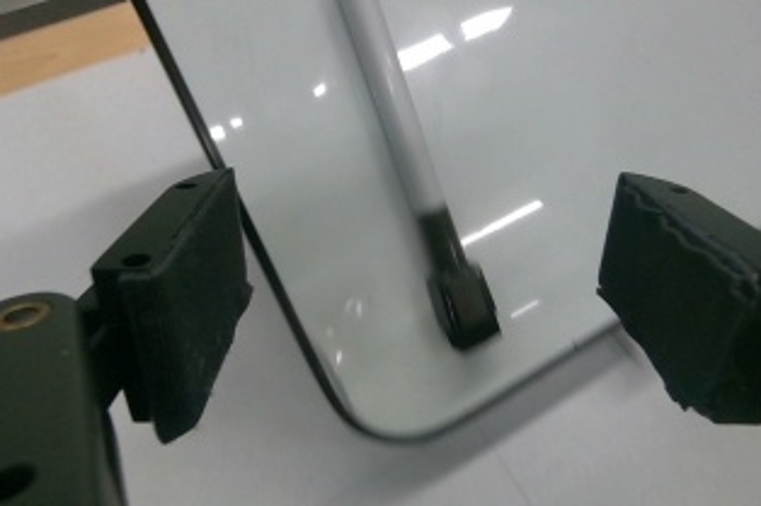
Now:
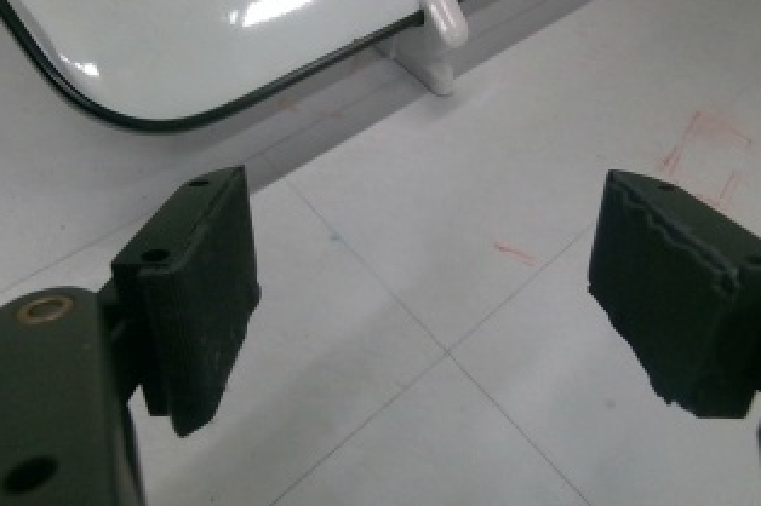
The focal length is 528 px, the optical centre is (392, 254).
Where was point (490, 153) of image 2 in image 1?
[691, 440]
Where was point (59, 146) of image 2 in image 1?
[306, 390]
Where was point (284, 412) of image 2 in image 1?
out of view
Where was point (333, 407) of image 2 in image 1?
out of view
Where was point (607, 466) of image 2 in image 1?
out of view
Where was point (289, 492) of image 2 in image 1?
out of view
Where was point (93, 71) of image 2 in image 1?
[368, 399]
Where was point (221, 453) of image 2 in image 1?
out of view
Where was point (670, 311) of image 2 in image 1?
on the gripper
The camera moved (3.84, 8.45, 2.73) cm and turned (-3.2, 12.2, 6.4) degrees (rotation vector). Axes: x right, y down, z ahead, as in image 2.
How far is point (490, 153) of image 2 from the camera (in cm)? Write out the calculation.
Match in image 1: (691, 440)
Lens distortion: small
Corrected for the turn = (691, 440) rotated by (3.2, -12.2, -6.4) degrees = (568, 367)
Disparity in y = 367 - 153 = 214 px
Pixels from centre = 367 - 254 = 113 px
Depth = (focal length * move down - pixels from centre * move ahead) / disparity = (528 * 8.45 - 113 * 2.73) / 214 = (4461.6 - 308.49) / 214 = 4153.11 / 214 = 19.4 cm
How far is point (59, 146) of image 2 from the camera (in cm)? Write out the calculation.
Match in image 1: (306, 390)
Lens distortion: small
Corrected for the turn = (306, 390) rotated by (3.2, -12.2, -6.4) degrees = (202, 381)
Disparity in y = 381 - 146 = 235 px
Pixels from centre = 381 - 254 = 127 px
Depth = (focal length * move down - pixels from centre * move ahead) / disparity = (528 * 8.45 - 127 * 2.73) / 235 = (4461.6 - 346.71) / 235 = 4114.89 / 235 = 17.5 cm
